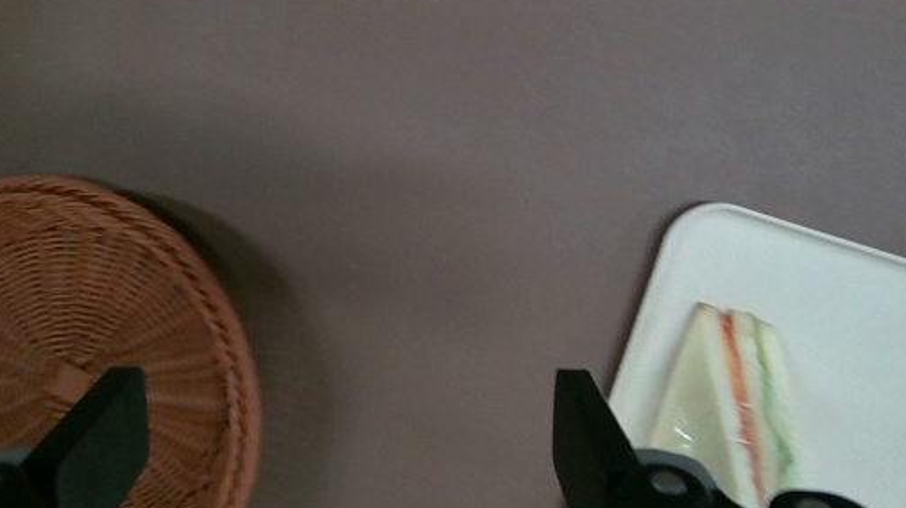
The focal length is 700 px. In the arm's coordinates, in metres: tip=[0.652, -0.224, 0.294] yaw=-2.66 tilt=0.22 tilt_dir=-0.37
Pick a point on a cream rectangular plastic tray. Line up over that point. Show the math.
Cream rectangular plastic tray: at (905, 322)
Going straight down, the gripper lands at: (453, 233)
Offset right in the image ≈ 0.269 m
Offset up in the image ≈ -0.053 m
Image right, in the arm's axes = (cos(yaw), sin(yaw)) = (cos(-2.66), sin(-2.66)) = (-0.886, -0.463)
Image up, in the arm's axes = (-sin(yaw), cos(yaw)) = (0.463, -0.886)
Move = offset right × image right + offset up × image up = 0.269 × (-0.886, -0.463) + (-0.053) × (0.463, -0.886) = (-0.263, -0.078) m
New position = tip + move = (0.652, -0.224) + (-0.263, -0.078) = (0.389, -0.302) m
Distance to move = √((-0.263)² + (-0.078)²) = 0.274 m
Lined up to begin with (within 0.02 m)? 0.274 ≥ 0.02, so no
